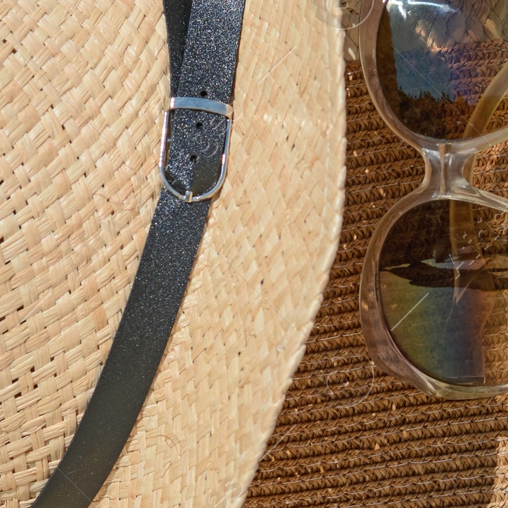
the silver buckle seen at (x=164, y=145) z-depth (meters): 0.75
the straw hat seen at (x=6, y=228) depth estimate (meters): 0.74
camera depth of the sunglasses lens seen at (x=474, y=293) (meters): 0.78
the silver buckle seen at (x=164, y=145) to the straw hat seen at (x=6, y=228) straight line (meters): 0.05
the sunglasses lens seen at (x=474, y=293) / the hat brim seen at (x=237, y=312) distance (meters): 0.09
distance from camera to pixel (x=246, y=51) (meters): 0.75
